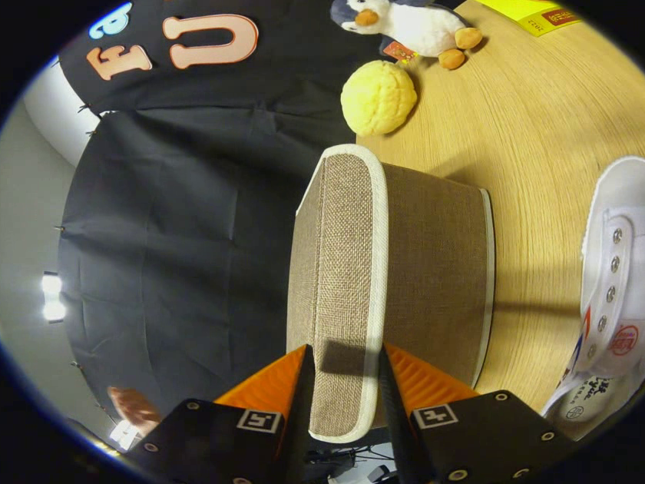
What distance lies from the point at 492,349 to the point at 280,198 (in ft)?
2.803

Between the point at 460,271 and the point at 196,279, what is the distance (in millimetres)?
882

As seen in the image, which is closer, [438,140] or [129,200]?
[438,140]

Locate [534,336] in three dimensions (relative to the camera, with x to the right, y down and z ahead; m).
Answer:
(0.195, 0.103, 0.156)

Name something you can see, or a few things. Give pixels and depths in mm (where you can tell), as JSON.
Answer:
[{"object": "light wooden tabletop", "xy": [532, 134], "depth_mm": 165}, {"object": "plush penguin", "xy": [409, 24]}, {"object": "yellow knitted ball", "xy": [378, 97], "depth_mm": 335}]

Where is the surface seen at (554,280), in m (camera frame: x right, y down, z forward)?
(0.203, 0.039, 0.148)

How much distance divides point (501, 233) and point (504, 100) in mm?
185

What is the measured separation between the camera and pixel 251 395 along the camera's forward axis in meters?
0.084

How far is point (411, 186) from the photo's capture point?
0.612 feet

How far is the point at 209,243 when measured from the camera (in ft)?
2.823

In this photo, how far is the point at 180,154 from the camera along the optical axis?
864 millimetres

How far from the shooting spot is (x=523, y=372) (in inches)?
6.02

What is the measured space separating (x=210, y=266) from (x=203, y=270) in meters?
0.035

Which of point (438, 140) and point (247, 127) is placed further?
point (247, 127)

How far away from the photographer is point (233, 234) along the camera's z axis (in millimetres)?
877

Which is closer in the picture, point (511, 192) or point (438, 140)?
point (511, 192)

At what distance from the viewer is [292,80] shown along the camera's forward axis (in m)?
0.712

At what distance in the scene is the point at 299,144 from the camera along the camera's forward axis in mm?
931
